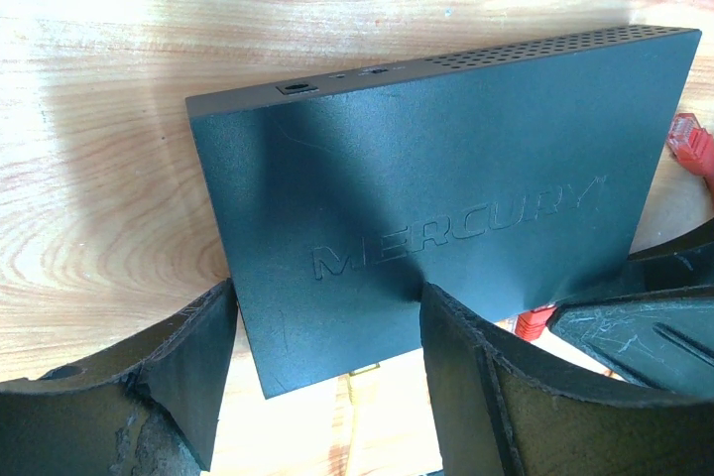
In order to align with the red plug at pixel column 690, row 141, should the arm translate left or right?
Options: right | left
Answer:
right
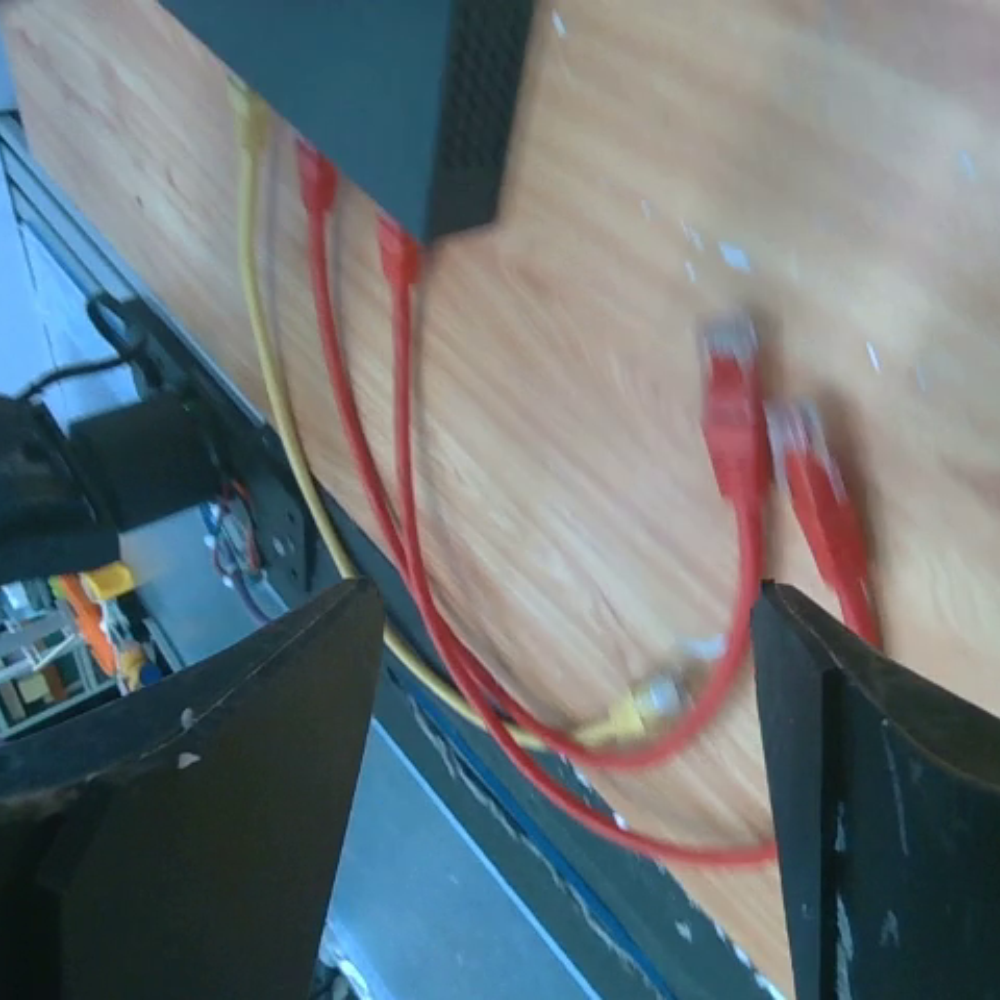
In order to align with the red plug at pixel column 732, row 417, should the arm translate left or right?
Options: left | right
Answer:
right
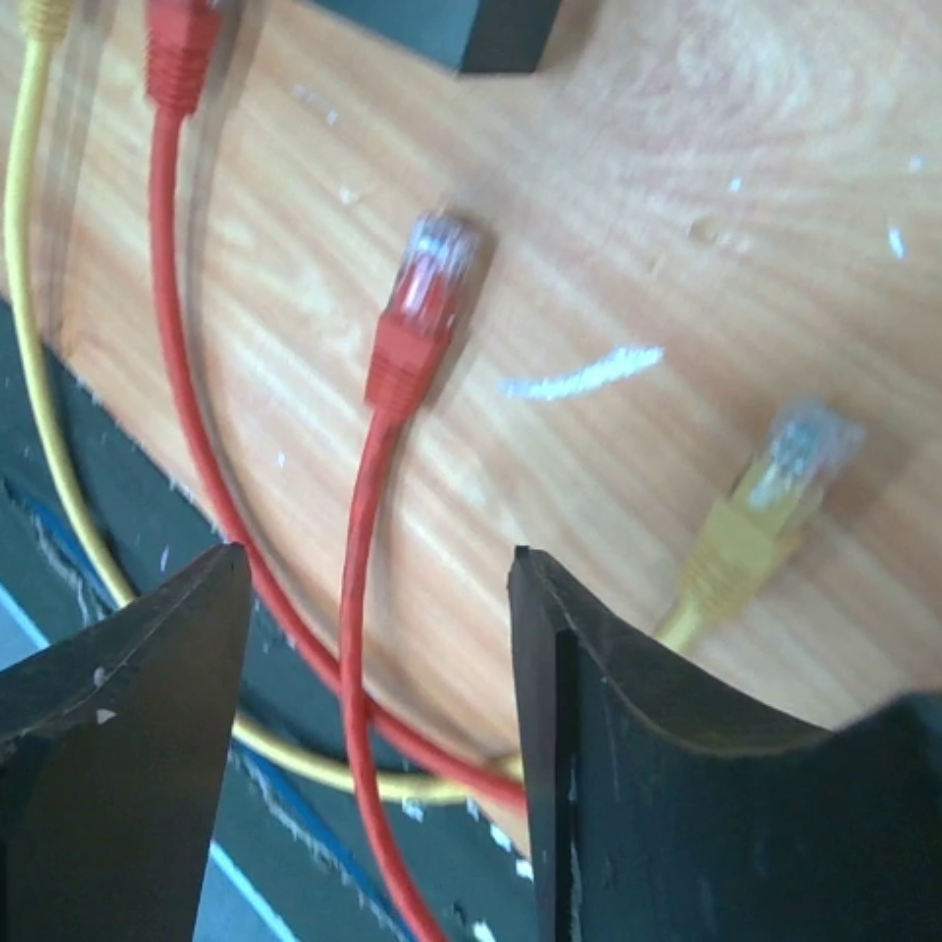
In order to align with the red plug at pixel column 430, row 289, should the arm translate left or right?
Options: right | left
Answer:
right
